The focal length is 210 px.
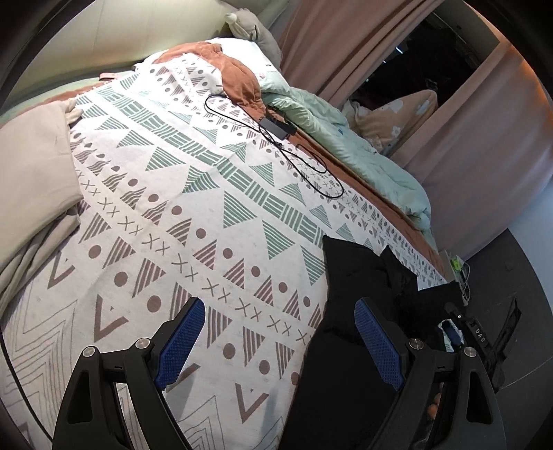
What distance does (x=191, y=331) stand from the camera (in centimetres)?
9.4

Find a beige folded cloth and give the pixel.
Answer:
[31, 163]

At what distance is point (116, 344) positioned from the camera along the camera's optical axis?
133 millimetres

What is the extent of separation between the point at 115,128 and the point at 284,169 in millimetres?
394

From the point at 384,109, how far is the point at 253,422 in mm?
1506

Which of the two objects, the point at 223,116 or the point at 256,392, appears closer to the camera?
the point at 256,392

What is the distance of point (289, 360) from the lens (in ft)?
0.75

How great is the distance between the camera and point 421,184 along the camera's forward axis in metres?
1.21

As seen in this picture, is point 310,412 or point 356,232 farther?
point 356,232

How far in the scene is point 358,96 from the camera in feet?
4.07

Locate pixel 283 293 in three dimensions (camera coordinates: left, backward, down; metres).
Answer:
(-0.007, -0.290, 0.073)

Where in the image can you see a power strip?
(460,273)

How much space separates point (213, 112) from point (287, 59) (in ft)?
3.46

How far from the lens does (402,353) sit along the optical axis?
64mm

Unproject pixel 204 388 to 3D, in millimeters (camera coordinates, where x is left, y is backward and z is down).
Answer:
(70, -158, 141)

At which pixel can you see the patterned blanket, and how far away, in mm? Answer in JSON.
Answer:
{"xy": [173, 208], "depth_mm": 258}

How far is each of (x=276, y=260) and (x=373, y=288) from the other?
8.78 inches

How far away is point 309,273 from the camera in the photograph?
345 mm

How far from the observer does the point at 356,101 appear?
4.035 feet

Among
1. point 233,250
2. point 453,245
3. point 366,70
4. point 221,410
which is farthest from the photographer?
point 453,245

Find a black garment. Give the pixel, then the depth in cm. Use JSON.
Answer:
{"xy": [349, 277], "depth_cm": 36.6}

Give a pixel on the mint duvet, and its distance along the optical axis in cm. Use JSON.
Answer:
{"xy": [346, 138], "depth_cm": 101.5}
